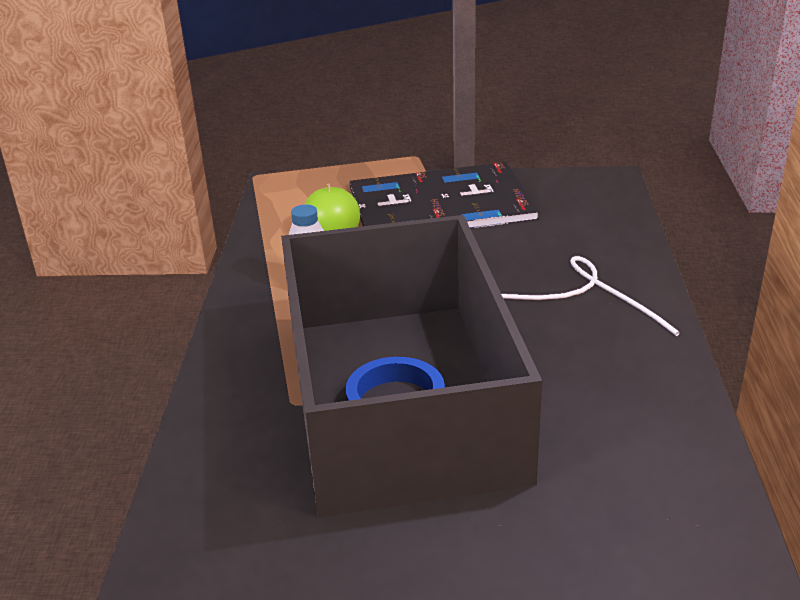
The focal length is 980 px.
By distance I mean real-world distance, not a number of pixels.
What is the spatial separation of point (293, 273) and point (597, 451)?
344 millimetres

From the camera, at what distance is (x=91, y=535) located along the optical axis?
1.887 m

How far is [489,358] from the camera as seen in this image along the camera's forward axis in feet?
3.252

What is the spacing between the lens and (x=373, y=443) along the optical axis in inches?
32.80

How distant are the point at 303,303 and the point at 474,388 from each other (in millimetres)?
327

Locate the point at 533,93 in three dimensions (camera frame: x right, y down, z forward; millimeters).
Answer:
(499, -772, 3673)

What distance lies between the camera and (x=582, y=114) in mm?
3492

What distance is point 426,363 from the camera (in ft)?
3.302

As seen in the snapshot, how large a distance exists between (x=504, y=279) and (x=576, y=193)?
0.248 metres

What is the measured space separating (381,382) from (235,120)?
8.896 feet

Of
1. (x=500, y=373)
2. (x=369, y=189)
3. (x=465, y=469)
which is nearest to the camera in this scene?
(x=465, y=469)

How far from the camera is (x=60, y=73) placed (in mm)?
2369

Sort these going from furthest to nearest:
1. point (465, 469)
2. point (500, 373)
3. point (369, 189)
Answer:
point (369, 189) → point (500, 373) → point (465, 469)

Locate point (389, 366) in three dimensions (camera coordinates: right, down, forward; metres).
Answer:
(-0.011, 0.068, 1.011)

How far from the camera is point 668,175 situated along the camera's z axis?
306.8 cm

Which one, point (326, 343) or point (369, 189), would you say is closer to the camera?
point (326, 343)

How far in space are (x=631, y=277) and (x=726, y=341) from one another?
1.262m

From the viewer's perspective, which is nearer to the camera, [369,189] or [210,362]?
[210,362]

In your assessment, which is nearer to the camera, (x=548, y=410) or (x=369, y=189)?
(x=548, y=410)

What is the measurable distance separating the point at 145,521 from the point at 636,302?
59.0 cm

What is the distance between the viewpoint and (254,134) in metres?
3.452

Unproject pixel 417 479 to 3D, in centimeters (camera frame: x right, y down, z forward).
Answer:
(1.5, 15.8, 86.4)

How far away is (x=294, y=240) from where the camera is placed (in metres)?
1.047
